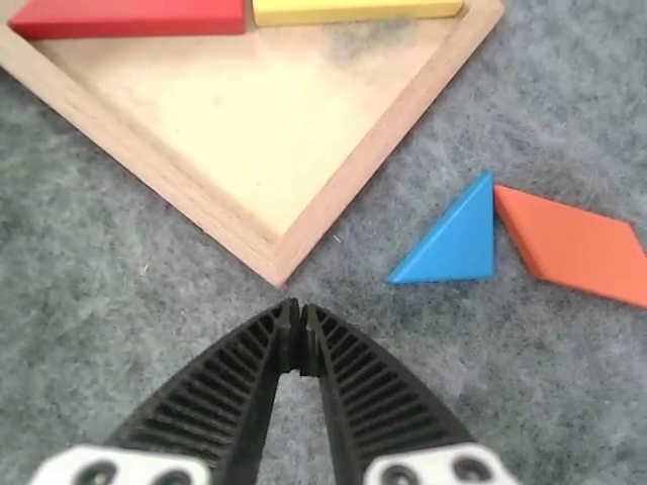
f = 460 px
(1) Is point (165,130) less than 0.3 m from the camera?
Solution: Yes
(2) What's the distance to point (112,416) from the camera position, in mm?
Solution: About 143 mm
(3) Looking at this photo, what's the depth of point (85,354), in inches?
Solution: About 5.6 in
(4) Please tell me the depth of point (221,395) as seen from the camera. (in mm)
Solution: About 93 mm
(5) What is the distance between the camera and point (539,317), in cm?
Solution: About 15.8 cm
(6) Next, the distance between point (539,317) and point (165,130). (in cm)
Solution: About 13.9 cm
